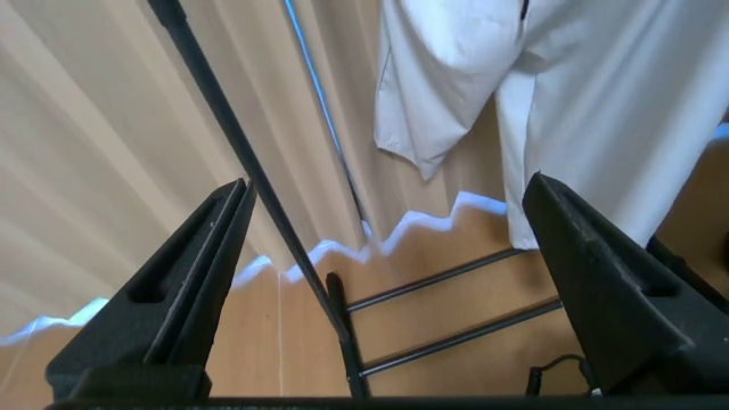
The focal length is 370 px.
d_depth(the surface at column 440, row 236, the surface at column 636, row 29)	68 centimetres
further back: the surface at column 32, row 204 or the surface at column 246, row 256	the surface at column 246, row 256
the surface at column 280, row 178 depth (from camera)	89 centimetres
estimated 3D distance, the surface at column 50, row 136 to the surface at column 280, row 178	45 centimetres
